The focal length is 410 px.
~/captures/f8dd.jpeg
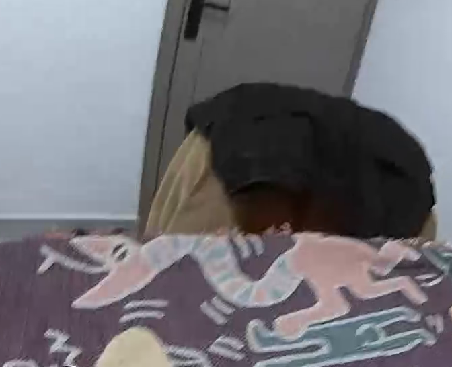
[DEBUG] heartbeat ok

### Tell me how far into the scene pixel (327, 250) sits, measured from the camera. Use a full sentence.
Seen from the camera, pixel (327, 250) lies at a depth of 51.4 cm.

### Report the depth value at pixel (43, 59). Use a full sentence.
Seen from the camera, pixel (43, 59) lies at a depth of 144.3 cm.

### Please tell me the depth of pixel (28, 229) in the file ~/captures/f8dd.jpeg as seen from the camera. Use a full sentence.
The estimated depth of pixel (28, 229) in the file ~/captures/f8dd.jpeg from the camera is 170.4 cm.

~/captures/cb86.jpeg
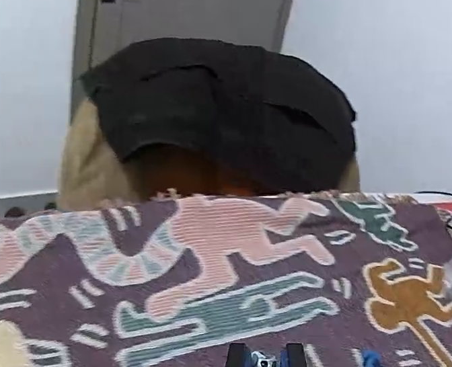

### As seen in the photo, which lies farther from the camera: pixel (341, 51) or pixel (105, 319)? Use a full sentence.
Measured from the camera, the farther of pixel (341, 51) and pixel (105, 319) is pixel (341, 51).

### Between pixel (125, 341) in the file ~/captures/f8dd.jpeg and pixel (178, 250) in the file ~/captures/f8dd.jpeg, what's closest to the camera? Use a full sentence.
Checking pixel (125, 341) in the file ~/captures/f8dd.jpeg against pixel (178, 250) in the file ~/captures/f8dd.jpeg, the one with less depth is pixel (125, 341) in the file ~/captures/f8dd.jpeg.

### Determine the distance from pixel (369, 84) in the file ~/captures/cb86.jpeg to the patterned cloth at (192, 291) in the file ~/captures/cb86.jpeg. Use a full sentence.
The actual distance between pixel (369, 84) in the file ~/captures/cb86.jpeg and the patterned cloth at (192, 291) in the file ~/captures/cb86.jpeg is close to 115.4 cm.

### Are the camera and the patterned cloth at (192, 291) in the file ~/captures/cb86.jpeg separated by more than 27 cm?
Yes.

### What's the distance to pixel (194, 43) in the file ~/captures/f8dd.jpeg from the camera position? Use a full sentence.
Seen from the camera, pixel (194, 43) in the file ~/captures/f8dd.jpeg lies at a depth of 157.9 cm.

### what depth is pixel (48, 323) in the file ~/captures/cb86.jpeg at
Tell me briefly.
The depth of pixel (48, 323) in the file ~/captures/cb86.jpeg is 32.6 cm.

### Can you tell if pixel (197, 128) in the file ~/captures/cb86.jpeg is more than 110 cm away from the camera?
No.

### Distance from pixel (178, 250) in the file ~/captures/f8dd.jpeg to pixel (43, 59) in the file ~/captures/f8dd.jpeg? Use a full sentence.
Pixel (178, 250) in the file ~/captures/f8dd.jpeg lies at a distance from pixel (43, 59) in the file ~/captures/f8dd.jpeg of about 130.5 cm.

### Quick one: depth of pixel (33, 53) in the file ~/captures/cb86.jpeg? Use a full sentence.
Pixel (33, 53) in the file ~/captures/cb86.jpeg has a depth from the camera of 141.0 cm.

